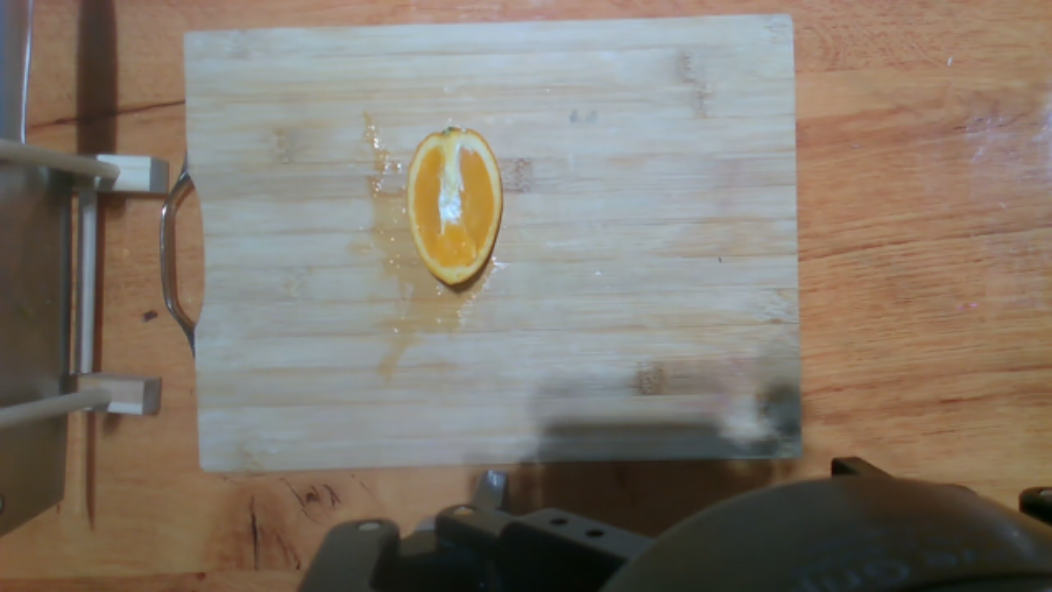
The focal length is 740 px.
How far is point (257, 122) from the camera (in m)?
0.408
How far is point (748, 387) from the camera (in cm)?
41.1
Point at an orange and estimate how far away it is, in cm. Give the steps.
Pixel: (454, 191)
Endpoints: (455, 127), (455, 285)
Span in the image = 285 − 127 = 158 px
Physical span ≈ 7.9 cm
Depth = focal length × physical span / span in the image = 740 × 7.9 / 158 = 37.0 cm
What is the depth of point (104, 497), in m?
0.430
